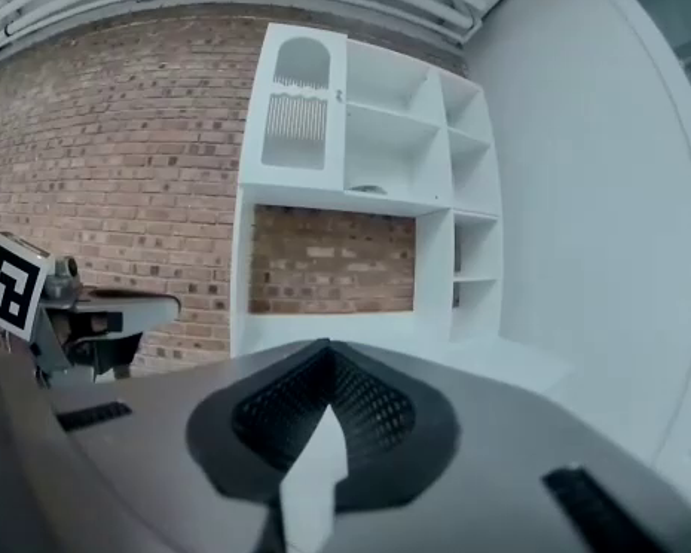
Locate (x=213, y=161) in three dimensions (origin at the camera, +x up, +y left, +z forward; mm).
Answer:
(455, 547, 754)

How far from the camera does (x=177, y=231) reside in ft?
2.491

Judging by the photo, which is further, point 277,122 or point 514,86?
point 514,86

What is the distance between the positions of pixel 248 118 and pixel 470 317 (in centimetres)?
116.4

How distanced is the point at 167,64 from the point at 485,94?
1.777m

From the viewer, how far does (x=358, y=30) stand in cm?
81.7

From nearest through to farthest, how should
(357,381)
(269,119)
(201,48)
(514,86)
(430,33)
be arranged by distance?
(357,381)
(269,119)
(201,48)
(514,86)
(430,33)

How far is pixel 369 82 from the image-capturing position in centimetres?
75.1

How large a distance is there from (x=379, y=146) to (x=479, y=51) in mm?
1125

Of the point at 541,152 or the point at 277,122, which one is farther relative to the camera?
the point at 541,152

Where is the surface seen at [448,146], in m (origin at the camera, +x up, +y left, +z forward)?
(0.470, -0.390, 0.703)

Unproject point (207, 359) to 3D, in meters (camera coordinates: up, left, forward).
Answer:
(-0.369, 0.576, 0.859)

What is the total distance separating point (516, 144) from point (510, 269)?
25.28 inches

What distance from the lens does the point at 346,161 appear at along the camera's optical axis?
2.744 feet

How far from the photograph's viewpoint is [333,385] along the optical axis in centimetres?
11.0

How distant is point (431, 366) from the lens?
0.090 metres

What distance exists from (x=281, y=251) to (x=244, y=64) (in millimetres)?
924

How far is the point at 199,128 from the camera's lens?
71.2cm

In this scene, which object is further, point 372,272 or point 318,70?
point 372,272

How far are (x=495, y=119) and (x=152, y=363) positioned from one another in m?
2.127

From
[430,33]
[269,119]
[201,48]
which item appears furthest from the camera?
[430,33]

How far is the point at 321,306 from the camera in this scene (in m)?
0.951

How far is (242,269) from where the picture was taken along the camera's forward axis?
0.682 meters
